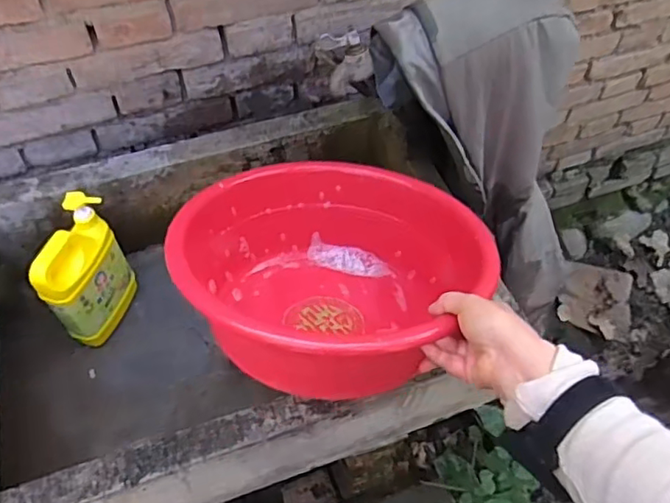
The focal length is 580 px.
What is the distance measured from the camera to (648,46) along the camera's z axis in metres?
1.34

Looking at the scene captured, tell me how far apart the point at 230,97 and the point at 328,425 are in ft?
2.04

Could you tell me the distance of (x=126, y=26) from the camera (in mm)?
885

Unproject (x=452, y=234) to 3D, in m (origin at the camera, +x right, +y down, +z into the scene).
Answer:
(0.137, -0.020, 0.681)

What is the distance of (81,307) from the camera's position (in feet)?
3.00

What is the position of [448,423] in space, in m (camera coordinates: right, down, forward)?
(0.269, 0.408, 1.378)

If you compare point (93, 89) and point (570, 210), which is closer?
point (93, 89)

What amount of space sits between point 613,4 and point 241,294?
3.321 feet

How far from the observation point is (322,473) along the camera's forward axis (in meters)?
1.31

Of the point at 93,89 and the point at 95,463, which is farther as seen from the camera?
the point at 93,89

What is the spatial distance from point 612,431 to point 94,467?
1.902 feet

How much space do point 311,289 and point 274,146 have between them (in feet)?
1.16

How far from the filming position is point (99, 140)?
1.02m

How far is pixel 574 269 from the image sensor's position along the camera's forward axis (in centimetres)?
162.3

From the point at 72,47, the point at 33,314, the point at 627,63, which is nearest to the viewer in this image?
the point at 72,47

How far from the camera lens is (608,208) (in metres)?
1.69

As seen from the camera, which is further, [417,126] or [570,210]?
[570,210]

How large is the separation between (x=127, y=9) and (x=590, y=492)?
85.6cm

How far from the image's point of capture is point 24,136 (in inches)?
37.78

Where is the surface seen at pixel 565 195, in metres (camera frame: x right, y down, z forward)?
(0.653, -0.159, 1.653)

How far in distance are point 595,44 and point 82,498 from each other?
4.229ft

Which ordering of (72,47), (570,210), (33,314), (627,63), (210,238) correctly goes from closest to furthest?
(210,238) < (72,47) < (33,314) < (627,63) < (570,210)

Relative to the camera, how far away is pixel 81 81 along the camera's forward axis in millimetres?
927
